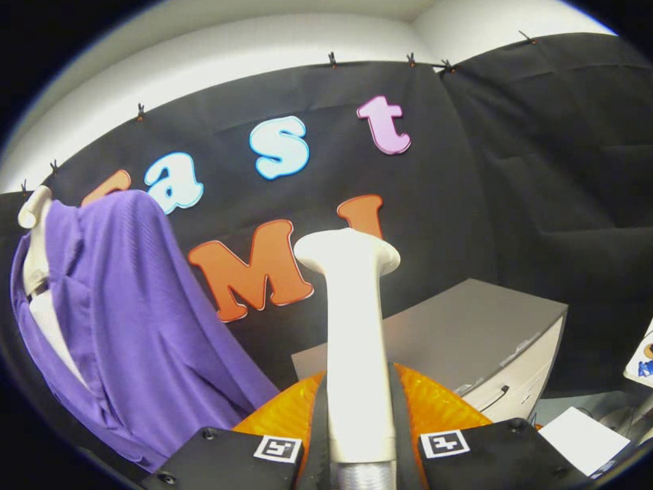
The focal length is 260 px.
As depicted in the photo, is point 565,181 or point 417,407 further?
point 565,181

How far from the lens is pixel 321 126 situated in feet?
3.002

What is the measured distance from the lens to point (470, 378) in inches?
12.44

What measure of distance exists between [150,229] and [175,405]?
22.1 cm

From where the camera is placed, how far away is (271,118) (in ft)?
2.866

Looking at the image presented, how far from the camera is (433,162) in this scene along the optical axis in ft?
3.308

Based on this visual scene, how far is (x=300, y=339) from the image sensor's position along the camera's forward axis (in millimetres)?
939

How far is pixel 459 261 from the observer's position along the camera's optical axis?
105.3cm

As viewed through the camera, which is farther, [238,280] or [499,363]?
[238,280]

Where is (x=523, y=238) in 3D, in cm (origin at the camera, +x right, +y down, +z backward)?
(86.9, -5.0, -92.7)

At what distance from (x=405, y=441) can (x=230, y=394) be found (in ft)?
0.840

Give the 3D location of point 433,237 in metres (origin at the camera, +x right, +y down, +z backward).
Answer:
(0.441, -0.042, -1.026)

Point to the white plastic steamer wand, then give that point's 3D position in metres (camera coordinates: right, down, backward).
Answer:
[352,342], at (0.012, 0.055, -0.120)

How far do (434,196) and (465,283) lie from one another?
0.494 meters

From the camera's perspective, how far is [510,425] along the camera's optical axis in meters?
0.048

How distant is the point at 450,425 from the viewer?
2.46 inches

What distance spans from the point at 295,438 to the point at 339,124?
3.490 ft

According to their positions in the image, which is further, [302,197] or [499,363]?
[302,197]
